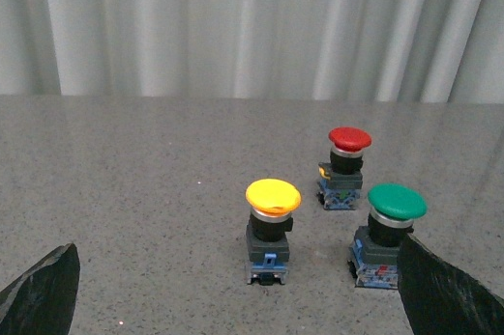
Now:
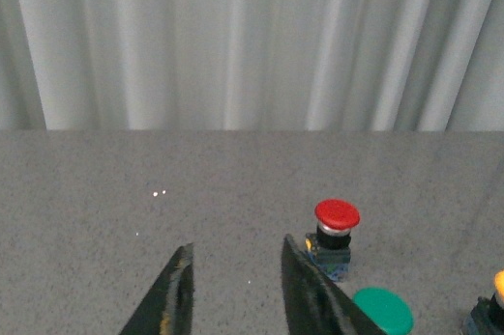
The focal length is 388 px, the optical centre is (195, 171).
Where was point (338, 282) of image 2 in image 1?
[349, 210]
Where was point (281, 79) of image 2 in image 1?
[290, 48]
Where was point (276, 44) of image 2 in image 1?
[286, 13]
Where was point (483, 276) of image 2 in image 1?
[487, 208]
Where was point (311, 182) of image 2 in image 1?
[320, 138]
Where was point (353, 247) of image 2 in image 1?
[363, 185]
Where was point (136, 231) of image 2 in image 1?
[153, 170]
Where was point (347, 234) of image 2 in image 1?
[360, 156]
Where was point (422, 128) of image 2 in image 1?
[425, 100]
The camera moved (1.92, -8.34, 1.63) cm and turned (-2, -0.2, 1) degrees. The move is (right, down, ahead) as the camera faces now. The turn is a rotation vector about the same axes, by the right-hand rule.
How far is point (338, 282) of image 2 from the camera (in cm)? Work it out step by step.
Match in image 1: (349, 210)
Lens distortion: small
Corrected for the turn = (349, 210) rotated by (2, 0.2, -1) degrees = (351, 194)
Disparity in y = 194 - 282 = -88 px
Pixels from centre = 194 - 171 = 23 px
Depth = (focal length · move down - pixels from centre · move ahead) / disparity = (388 · (-8.34) - 23 · 1.63) / (-88) = (-3235.92 - 37.49) / (-88) = -3273.41 / (-88) = 37.2 cm
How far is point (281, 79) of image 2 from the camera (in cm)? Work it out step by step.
Match in image 1: (290, 48)
Lens distortion: small
Corrected for the turn = (290, 48) rotated by (2, 0.2, -1) degrees = (290, 31)
Disparity in y = 31 - 79 = -48 px
Pixels from centre = 31 - 171 = -140 px
Depth = (focal length · move down - pixels from centre · move ahead) / disparity = (388 · (-8.34) - (-140) · 1.63) / (-48) = (-3235.92 - (-228.2)) / (-48) = -3007.72 / (-48) = 62.7 cm
